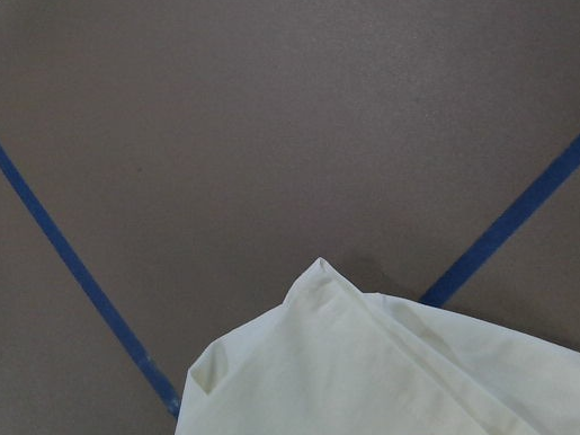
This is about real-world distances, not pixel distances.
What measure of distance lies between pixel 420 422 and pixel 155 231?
186 mm

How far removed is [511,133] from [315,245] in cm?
11.3

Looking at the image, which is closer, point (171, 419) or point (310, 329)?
point (310, 329)

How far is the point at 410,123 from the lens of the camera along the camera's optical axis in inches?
10.67

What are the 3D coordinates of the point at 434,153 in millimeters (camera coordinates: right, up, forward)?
(74, 33, 263)

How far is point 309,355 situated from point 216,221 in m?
0.095

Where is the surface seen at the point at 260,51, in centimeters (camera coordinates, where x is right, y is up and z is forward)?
(-1.7, 10.0, 31.6)

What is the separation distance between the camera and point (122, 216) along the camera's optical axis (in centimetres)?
33.5

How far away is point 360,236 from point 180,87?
6.10 inches

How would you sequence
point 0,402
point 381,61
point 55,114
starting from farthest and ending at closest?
point 55,114, point 0,402, point 381,61

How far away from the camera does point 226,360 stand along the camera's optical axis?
0.934 ft

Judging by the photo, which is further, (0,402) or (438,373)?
(0,402)

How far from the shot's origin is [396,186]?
10.50 inches

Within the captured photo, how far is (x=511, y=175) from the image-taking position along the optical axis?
0.246 meters

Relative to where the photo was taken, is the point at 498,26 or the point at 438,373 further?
the point at 498,26

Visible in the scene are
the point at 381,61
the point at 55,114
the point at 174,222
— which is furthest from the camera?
the point at 55,114

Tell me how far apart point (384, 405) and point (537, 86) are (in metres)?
0.172

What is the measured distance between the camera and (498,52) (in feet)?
0.860

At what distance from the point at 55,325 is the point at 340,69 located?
238 mm

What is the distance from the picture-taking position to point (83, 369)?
32.3 centimetres

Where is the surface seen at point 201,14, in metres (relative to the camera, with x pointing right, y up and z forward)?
(-0.057, 0.131, 0.341)

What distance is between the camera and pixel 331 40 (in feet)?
0.984

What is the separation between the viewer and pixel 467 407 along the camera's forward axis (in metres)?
0.232
